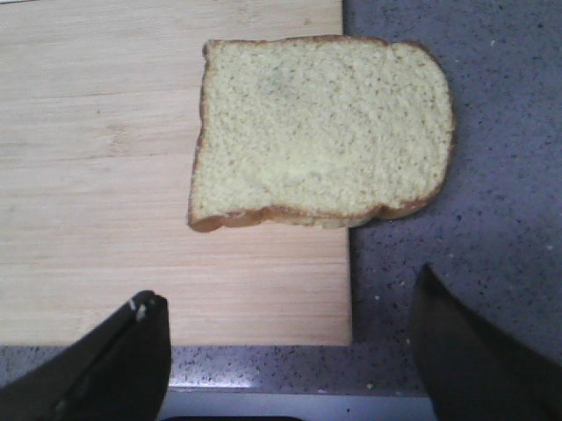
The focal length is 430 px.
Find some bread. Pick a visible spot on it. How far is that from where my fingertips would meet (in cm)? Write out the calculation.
Where the fingertips would meet: at (289, 318), depth ≈ 11.7 cm
Bread: at (327, 131), depth ≈ 23.7 cm
Forward = object depth - fingertip depth = 23.7 - 11.7 = 12.0 cm
Right of the fingertips ≈ 2.4 cm
Down from the fingertips ≈ -7.0 cm
Distance = sqrt(forward^2 + right^2 + down^2) = sqrt(12.0^2 + 2.4^2 + (-7.0)^2) = 14.1 cm
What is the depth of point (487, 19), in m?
0.284
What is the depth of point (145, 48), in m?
0.294
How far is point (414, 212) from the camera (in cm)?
25.0
